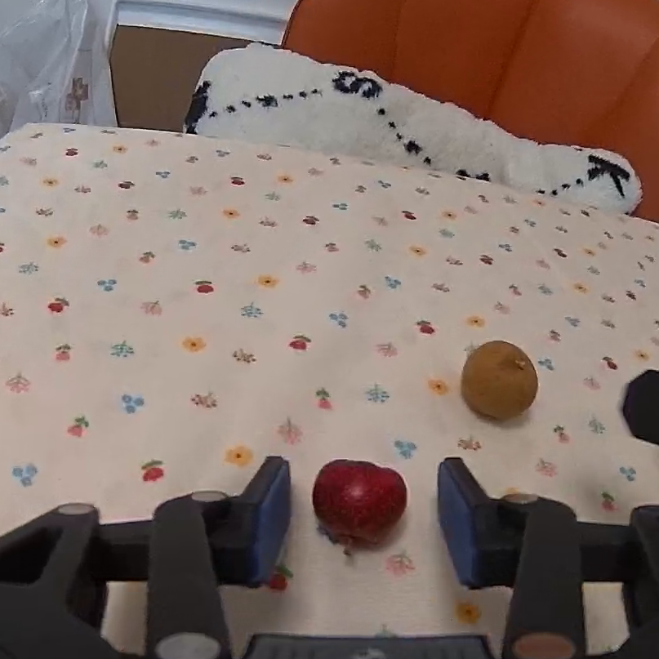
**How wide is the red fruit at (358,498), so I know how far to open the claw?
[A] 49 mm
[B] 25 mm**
[B]

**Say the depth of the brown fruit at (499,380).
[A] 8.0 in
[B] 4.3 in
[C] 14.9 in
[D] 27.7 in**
[A]

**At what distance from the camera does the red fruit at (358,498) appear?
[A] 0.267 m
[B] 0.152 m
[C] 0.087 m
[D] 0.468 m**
[B]

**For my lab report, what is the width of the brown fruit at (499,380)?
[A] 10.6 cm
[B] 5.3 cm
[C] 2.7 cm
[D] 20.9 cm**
[C]

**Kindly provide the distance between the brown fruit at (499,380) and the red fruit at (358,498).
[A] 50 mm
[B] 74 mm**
[B]

